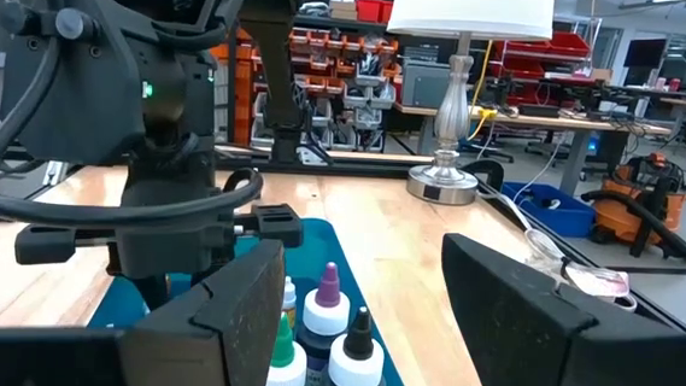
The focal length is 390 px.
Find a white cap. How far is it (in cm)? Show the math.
Position in the image: (356, 374)
Edge pixels: (330, 361), (382, 369)
Apparent size = √((382 - 330)² + (369 - 361)²) = 53 px
Real size ≈ 2.6 cm
Depth = focal length × real size / apparent size = 390 × 2.6 / 53 = 19.1 cm
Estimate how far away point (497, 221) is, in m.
0.62
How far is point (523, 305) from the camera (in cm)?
6.9
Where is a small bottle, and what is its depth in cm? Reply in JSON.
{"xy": [286, 378], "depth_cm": 18.1}
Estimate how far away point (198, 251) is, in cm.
21.4
